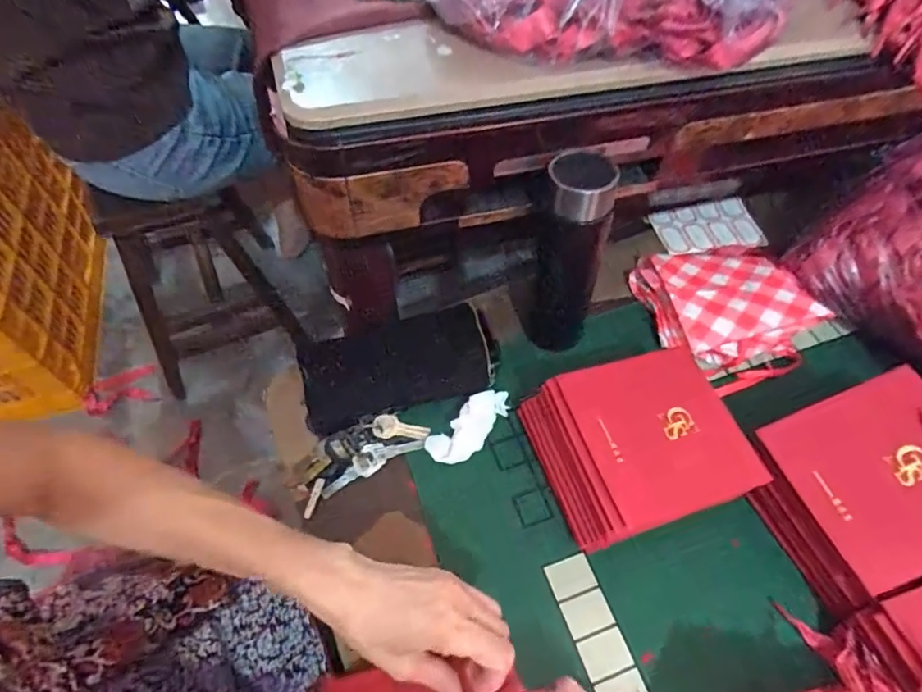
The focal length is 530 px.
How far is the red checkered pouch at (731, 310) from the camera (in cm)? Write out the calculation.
Endpoints: (656, 328), (834, 315)
Real size ≈ 20.0 cm
Size in pixels = √((834 - 656)² + (328 - 315)²) = 178 px
Distance from the camera = focal length × real size / size in pixels = 530 × 20.0 / 178 = 59.6 cm
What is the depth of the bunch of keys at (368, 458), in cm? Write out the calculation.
Endpoints: (303, 510), (431, 430)
Real size ≈ 14.6 cm
Size in pixels = √((431 - 303)² + (510 - 430)²) = 151 px
Distance from the camera = focal length × real size / size in pixels = 530 × 14.6 / 151 = 51.2 cm
